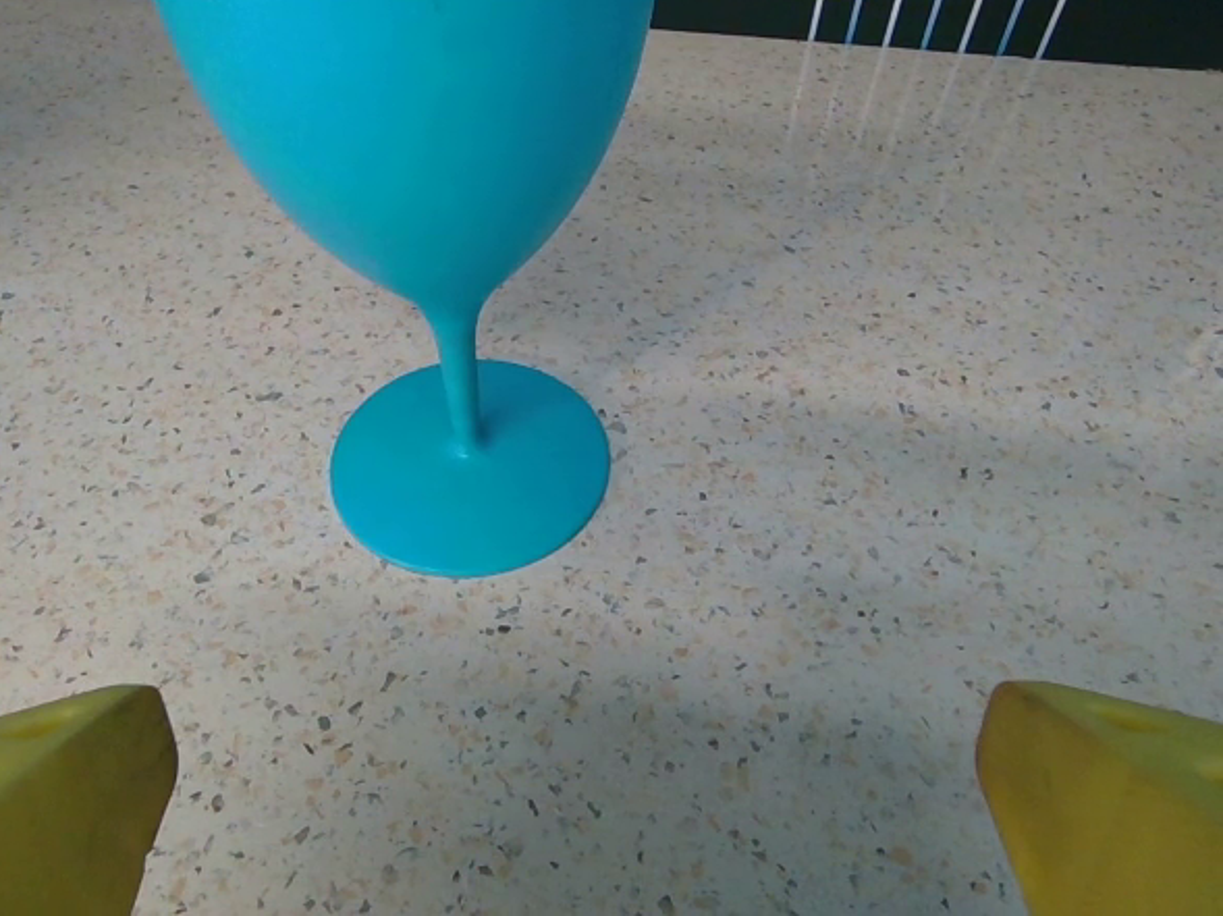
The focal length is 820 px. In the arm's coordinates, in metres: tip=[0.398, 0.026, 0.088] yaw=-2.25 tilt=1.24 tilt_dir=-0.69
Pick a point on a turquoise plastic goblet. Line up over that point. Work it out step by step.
Turquoise plastic goblet: at (418, 79)
Spot straight below the gripper: (562, 911)
Error right in the image ≈ -0.020 m
Error up in the image ≈ 0.065 m
Image right, in the arm's axes = (cos(yaw), sin(yaw)) = (cos(-2.25), sin(-2.25)) = (-0.628, -0.778)
Image up, in the arm's axes = (-sin(yaw), cos(yaw)) = (0.778, -0.628)
Move = error right × image right + error up × image up = -0.020 × (-0.628, -0.778) + 0.065 × (0.778, -0.628) = (0.063, -0.025) m
Target = tip + move = (0.398, 0.026) + (0.063, -0.025) = (0.461, 0.001) m
Length of the move = √(0.063² + (-0.025)²) = 0.068 m
Lined up to begin with (within 0.02 m)? 0.068 ≥ 0.02, so no
